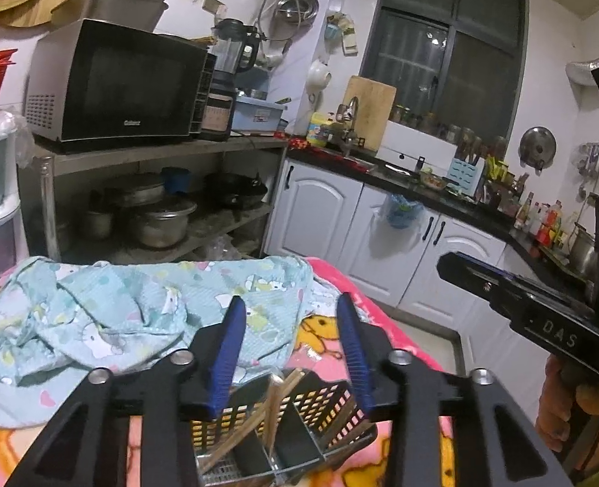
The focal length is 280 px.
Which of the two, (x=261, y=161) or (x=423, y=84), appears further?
(x=423, y=84)

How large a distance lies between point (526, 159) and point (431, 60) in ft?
3.16

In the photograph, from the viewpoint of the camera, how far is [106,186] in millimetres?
780

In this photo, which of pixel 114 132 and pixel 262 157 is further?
pixel 262 157

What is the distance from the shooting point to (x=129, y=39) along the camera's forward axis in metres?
0.40

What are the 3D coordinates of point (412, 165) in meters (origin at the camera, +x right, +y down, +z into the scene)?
(0.750, -0.505, 1.725)

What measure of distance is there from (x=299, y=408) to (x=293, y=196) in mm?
1295

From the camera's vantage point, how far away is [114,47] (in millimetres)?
383

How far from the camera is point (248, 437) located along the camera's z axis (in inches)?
8.91

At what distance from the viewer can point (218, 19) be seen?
3.217 feet

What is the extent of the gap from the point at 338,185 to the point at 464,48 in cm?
148.0

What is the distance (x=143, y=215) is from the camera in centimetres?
76.6

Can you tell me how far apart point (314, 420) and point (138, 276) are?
34.7 cm

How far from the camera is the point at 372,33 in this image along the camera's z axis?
5.062ft

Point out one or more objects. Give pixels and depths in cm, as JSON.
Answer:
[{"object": "microwave", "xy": [117, 82], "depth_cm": 44.1}, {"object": "light-blue patterned cloth", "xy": [112, 313], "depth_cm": 35.0}, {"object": "perforated metal utensil caddy", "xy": [325, 400], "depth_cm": 29.0}]

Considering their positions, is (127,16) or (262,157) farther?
(262,157)

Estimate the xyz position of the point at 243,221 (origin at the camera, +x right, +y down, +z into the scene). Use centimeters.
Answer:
(-25.1, -9.7, 125.8)

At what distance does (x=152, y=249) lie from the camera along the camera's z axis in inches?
32.72
